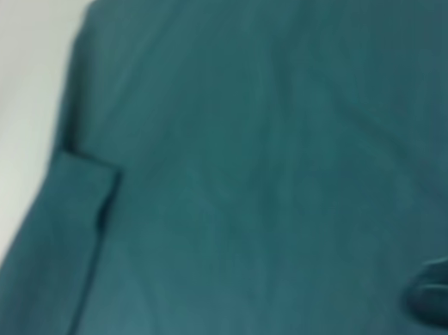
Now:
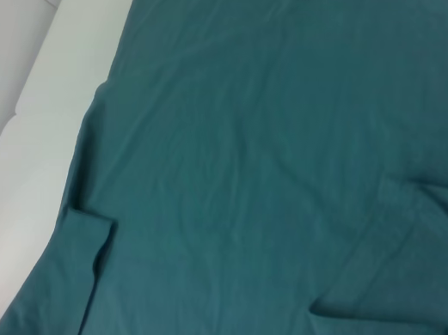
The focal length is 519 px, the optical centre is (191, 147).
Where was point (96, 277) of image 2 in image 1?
[100, 232]
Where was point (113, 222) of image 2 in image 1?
[118, 170]
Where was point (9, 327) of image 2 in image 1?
out of view
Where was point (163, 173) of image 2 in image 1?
[177, 112]
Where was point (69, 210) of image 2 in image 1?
[60, 153]
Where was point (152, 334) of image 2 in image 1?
[175, 304]
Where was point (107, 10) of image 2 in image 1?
out of view
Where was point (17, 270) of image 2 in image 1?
[1, 218]
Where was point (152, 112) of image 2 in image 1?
[158, 37]
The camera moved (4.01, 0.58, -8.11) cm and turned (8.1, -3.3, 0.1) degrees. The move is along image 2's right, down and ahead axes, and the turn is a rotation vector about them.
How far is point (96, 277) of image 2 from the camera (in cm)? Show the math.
Match in image 1: (100, 232)
Lens distortion: small
With the camera's turn undone = (100, 232) rotated by (-8.1, 3.3, -0.1) degrees = (128, 309)
Parallax in x = 128 - 96 = 32 px
Pixels from centre = 128 - 191 = -63 px
Depth = (focal length · move right - pixels from centre · move ahead) / parallax = (519 · 4.01 - (-63) · (-8.11)) / 32 = (2081.19 - 510.93) / 32 = 1570.26 / 32 = 49.1 cm
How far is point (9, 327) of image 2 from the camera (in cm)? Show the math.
Match in image 1: out of view, so can't triangulate
Estimated depth ≈ 54.8 cm
